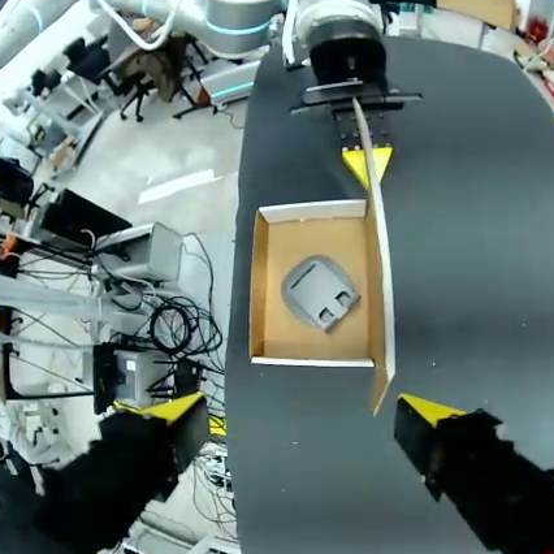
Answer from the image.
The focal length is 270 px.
is the phone stand over 0.037 m wide
1: Yes
2: No
1

How far is the open tray from me, looking through this camera?
1: 0.545 m
2: 0.344 m
2

What distance separates the phone stand from the camera?
1: 0.643 m
2: 0.171 m
3: 0.089 m
4: 0.332 m
4

